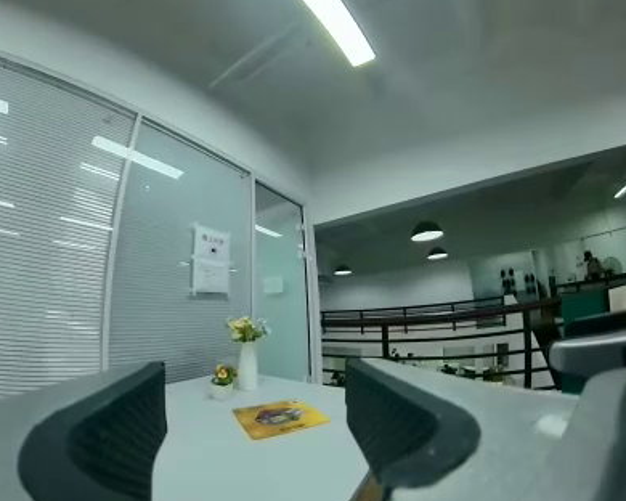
- At what distance from the camera does the spot at pixel (151, 325) appear?
A. 2.0 ft
B. 6.5 ft
C. 3.6 ft
- C.
- At what distance from the camera does the spot at pixel (246, 156) appear?
A. 6.6 ft
B. 3.3 ft
C. 1.7 ft
- A.
- At what distance from the camera does the spot at pixel (453, 288) appear?
A. 25.6 ft
B. 18.1 ft
- B.
- At what distance from the camera does the spot at pixel (60, 370) appear?
A. 3.8 ft
B. 2.1 ft
- B.
- At what distance from the camera does the spot at pixel (146, 434) appear?
A. 0.4 ft
B. 0.2 ft
- B.
